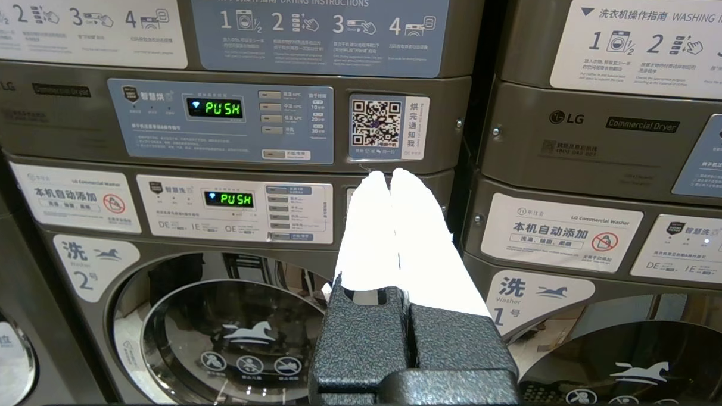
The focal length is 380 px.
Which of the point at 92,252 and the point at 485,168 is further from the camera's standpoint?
the point at 92,252

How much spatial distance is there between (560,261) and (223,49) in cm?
53.5

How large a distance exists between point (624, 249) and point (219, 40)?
59.7cm

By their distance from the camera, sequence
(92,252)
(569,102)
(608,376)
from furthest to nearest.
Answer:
1. (608,376)
2. (92,252)
3. (569,102)

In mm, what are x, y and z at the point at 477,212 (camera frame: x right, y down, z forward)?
(167, 13, 564)

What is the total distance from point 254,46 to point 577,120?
0.388 m

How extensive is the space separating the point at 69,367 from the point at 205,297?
420mm

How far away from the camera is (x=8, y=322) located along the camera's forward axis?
74.0cm

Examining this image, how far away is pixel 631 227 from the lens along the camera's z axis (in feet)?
1.721

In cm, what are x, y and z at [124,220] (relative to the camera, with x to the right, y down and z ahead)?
(-36.0, 2.7, 57.8)

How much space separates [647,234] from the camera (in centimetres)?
52.8

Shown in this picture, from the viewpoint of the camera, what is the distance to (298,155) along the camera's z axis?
1.677 ft

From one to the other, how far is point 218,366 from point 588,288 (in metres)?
0.681

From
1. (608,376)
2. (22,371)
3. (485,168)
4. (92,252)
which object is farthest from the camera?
(22,371)

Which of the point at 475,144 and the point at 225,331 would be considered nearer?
the point at 475,144

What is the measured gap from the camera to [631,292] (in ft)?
1.910

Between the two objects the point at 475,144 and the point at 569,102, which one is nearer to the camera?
the point at 569,102

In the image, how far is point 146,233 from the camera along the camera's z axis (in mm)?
589

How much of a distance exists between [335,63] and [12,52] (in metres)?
0.392

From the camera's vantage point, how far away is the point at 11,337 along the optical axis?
29.90 inches

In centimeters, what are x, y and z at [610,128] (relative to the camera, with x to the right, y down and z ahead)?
(29.5, -8.8, 45.8)

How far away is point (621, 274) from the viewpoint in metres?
0.567

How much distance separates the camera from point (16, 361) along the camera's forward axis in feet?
2.601
